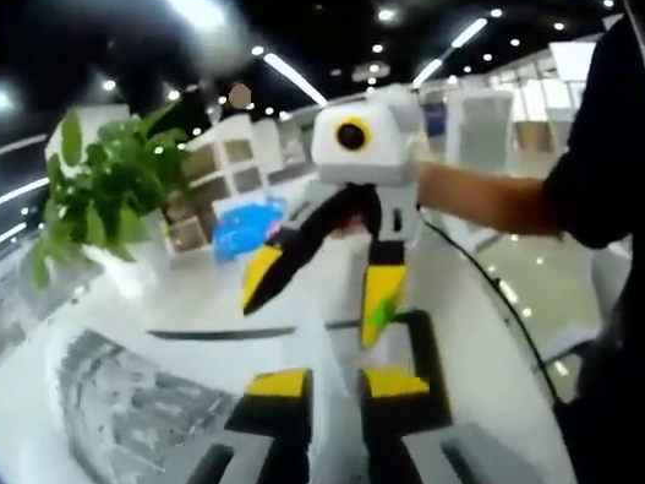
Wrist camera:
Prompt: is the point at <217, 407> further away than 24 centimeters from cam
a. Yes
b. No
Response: b. No

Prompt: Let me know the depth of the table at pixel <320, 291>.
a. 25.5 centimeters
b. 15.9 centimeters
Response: a. 25.5 centimeters

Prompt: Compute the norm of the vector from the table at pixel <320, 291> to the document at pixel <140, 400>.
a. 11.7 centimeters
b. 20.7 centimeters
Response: b. 20.7 centimeters

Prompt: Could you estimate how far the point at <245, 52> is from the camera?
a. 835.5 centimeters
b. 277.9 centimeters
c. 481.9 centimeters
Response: b. 277.9 centimeters

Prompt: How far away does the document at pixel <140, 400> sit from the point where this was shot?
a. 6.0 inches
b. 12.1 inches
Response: a. 6.0 inches

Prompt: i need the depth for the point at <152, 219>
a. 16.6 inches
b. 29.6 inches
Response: a. 16.6 inches

